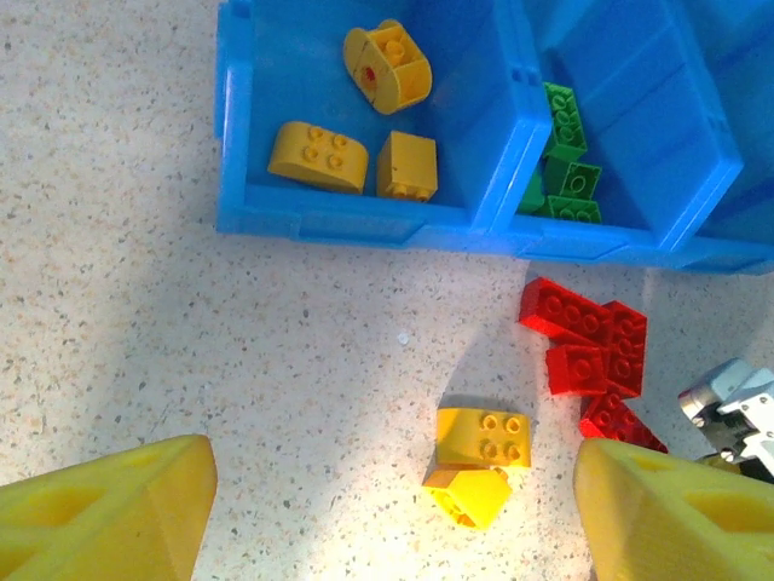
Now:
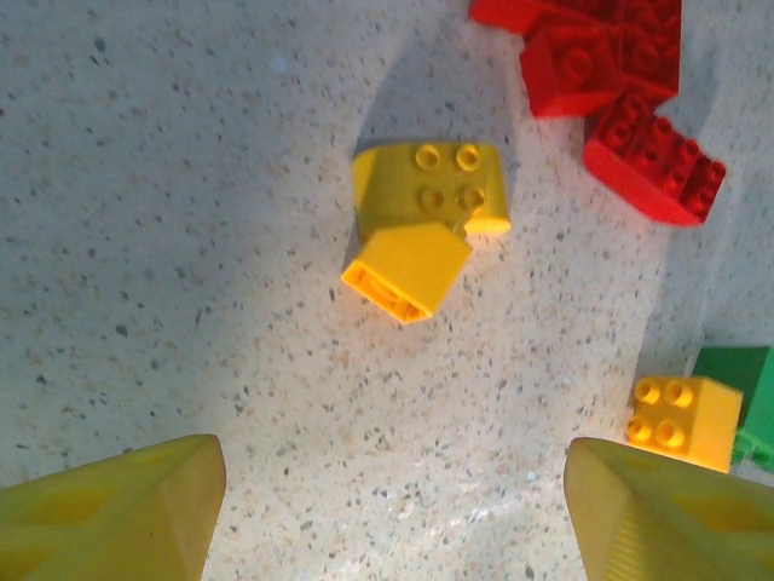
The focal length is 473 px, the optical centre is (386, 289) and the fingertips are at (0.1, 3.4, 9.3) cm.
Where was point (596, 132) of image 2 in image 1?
[589, 413]
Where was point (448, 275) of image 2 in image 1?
[495, 504]
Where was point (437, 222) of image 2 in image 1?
[491, 467]
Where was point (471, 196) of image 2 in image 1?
[512, 451]
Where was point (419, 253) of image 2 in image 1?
[481, 489]
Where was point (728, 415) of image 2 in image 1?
out of view
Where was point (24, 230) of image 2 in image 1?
[243, 426]
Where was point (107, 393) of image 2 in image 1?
[270, 547]
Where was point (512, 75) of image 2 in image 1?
[539, 361]
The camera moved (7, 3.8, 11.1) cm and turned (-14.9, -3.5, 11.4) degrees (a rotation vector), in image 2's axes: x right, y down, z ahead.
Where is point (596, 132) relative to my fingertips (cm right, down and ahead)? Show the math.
In image 1: (589, 413)
Lens distortion: small
Without the rotation = (589, 413) rotated by (14.9, 3.5, -11.4) degrees = (628, 244)
Parallax in y = 244 - 132 = 112 px
Pixels from centre = 244 - 289 = -45 px
Depth = (focal length * move down - pixels from centre * move ahead) / parallax = (473 * 3.8 - (-45) * 11.1) / 112 = (1797.4 - (-499.5)) / 112 = 2296.9 / 112 = 20.5 cm
Right of the camera = (x - centre x) * depth / focal length = (596 - 386) * 20.5 / 473 = 9.1 cm
Down from the camera = (y - centre y) * depth / focal length = (132 - 289) * 20.5 / 473 = -6.8 cm
Offset = (right, down, depth) - fingertips = (9.1, -6.8, 20.5) - (0.1, 3.4, 9.3) = (9.0, -10.2, 11.2) cm
Between the fingers? no
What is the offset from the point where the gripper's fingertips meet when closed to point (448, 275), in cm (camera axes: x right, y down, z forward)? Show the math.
In image 1: (495, 504)
Lens distortion: small
Without the rotation = (495, 504) rotated by (14.9, 3.5, -11.4) degrees = (543, 345)
Parallax in x = 543 - 448 = 95 px
Pixels from centre = 543 - 386 = 157 px
Depth = (focal length * move right - pixels from centre * move ahead) / parallax = (473 * 7 - 157 * 11.1) / 95 = (3311 - 1742.7) / 95 = 1568.3 / 95 = 16.5 cm
Right of the camera = (x - centre x) * depth / focal length = (448 - 386) * 16.5 / 473 = 2.2 cm
Down from the camera = (y - centre y) * depth / focal length = (275 - 289) * 16.5 / 473 = -0.5 cm
Offset = (right, down, depth) - fingertips = (2.2, -0.5, 16.5) - (0.1, 3.4, 9.3) = (2.1, -3.9, 7.2) cm
Between the fingers? no
